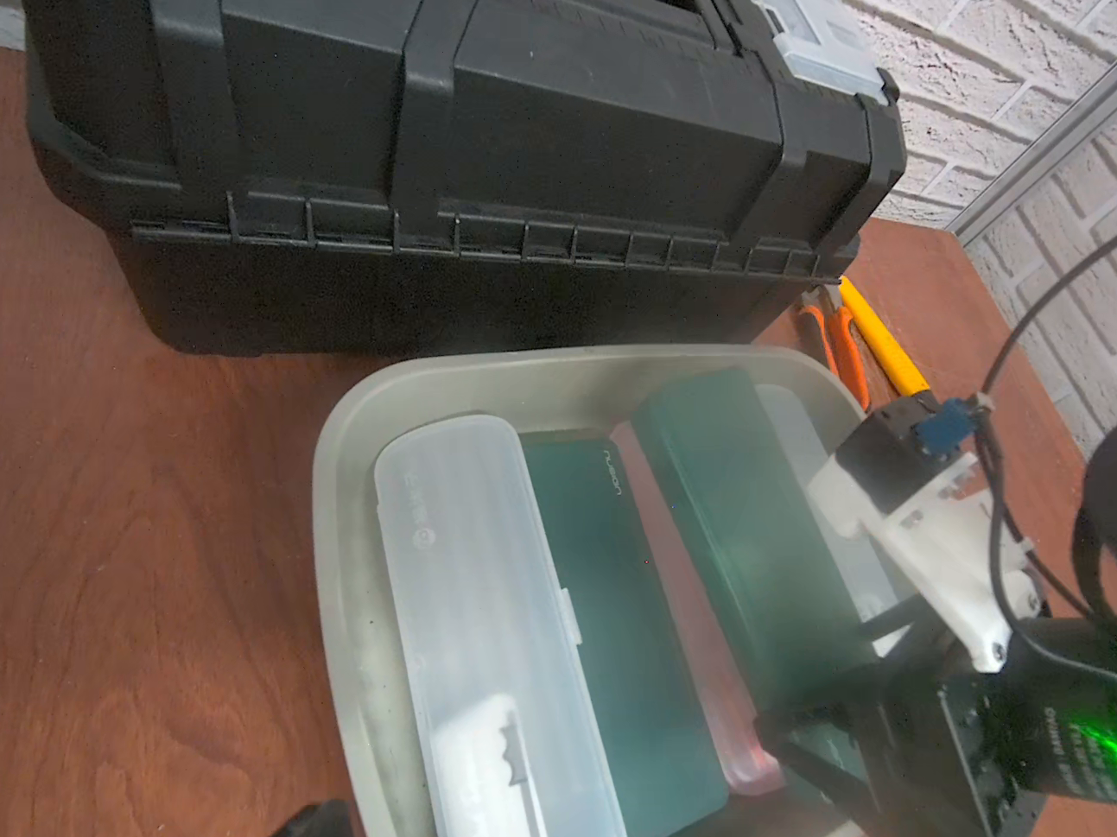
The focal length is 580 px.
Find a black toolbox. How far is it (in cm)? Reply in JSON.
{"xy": [388, 155], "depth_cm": 22.7}
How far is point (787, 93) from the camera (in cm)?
29.1
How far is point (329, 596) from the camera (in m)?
0.218
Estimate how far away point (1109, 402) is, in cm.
68.6
